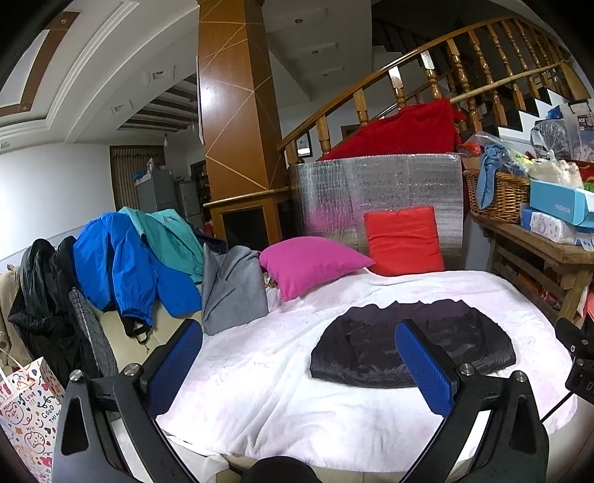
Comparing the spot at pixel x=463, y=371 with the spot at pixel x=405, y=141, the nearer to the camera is the spot at pixel x=463, y=371.
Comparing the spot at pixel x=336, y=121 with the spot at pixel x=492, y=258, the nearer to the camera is the spot at pixel x=492, y=258.
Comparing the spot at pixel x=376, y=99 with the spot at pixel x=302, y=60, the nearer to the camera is the spot at pixel x=302, y=60.
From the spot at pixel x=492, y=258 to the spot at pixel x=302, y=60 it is three thousand five hundred fifty-seven millimetres.
